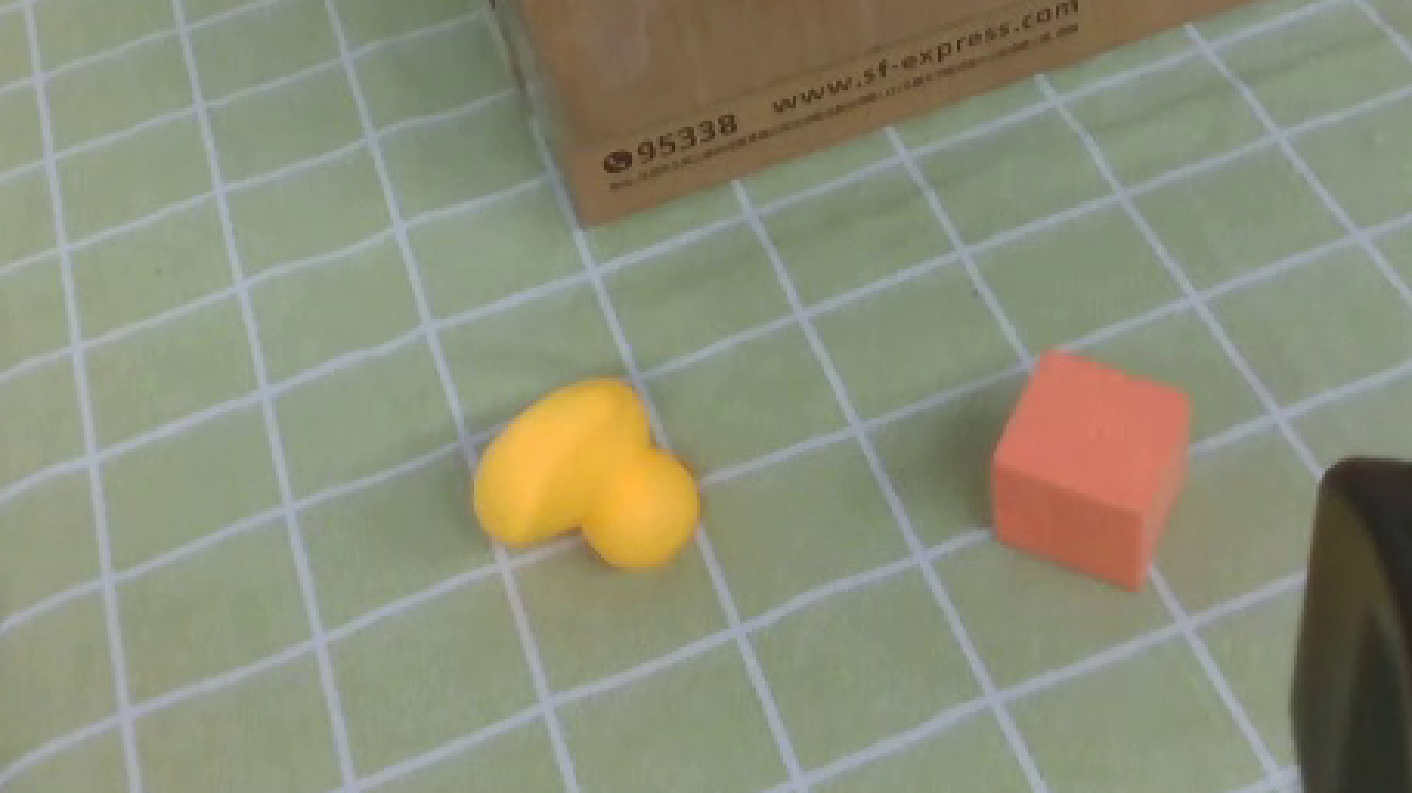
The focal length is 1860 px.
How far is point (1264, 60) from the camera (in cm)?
56.7
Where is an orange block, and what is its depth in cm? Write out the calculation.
Position in the image: (1091, 450)
Edge pixels: (1055, 558), (1124, 372)
Apparent size = sqrt((1124 - 1055)^2 + (558 - 372)^2) = 198 px
Real size: about 4.8 cm
Distance = focal length * real size / apparent size = 1860 * 4.8 / 198 = 45.1 cm
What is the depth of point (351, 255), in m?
0.56
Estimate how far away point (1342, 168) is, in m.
0.53
